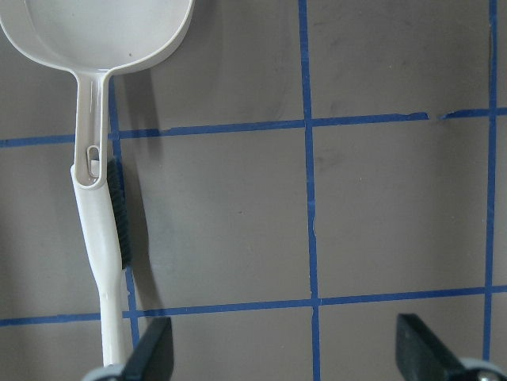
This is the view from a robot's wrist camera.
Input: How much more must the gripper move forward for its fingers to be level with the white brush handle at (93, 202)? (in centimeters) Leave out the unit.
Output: 26
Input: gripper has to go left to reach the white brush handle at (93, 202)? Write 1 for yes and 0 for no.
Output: 1
